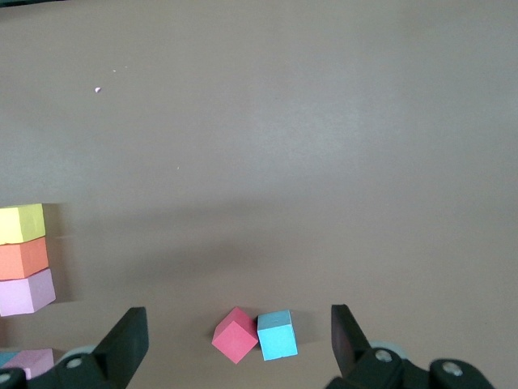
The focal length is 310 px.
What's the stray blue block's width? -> 65 millimetres
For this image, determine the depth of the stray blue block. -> 554 millimetres
